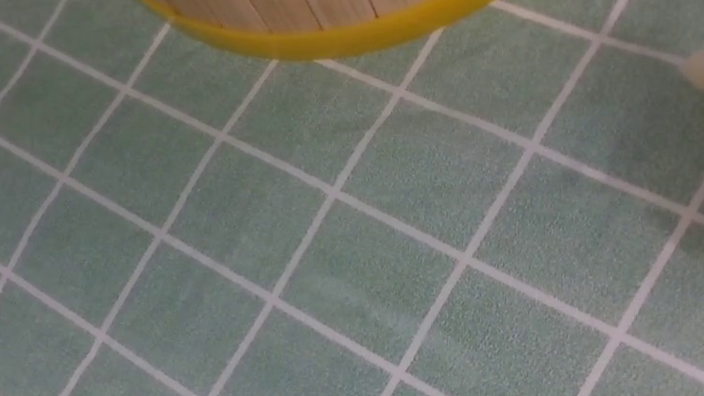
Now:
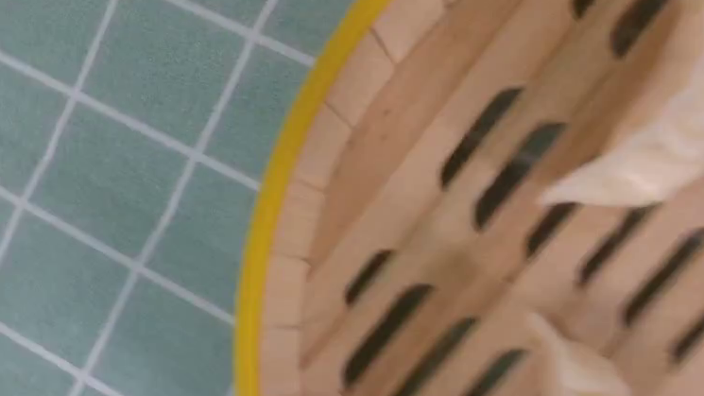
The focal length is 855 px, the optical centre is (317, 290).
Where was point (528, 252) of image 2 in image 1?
out of view
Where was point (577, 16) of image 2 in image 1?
out of view
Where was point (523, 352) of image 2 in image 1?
out of view
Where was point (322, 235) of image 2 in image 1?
out of view
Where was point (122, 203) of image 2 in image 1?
out of view
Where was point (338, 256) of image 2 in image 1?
out of view
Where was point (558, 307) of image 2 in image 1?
out of view
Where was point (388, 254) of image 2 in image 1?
out of view
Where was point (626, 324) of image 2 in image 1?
out of view
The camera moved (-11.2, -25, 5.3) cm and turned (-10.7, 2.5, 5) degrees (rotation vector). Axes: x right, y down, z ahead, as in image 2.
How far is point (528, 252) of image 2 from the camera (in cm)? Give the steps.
In image 1: out of view, so can't triangulate
Depth ≈ 21.8 cm
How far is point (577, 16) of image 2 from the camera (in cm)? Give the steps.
In image 1: out of view, so can't triangulate
Depth ≈ 20.8 cm
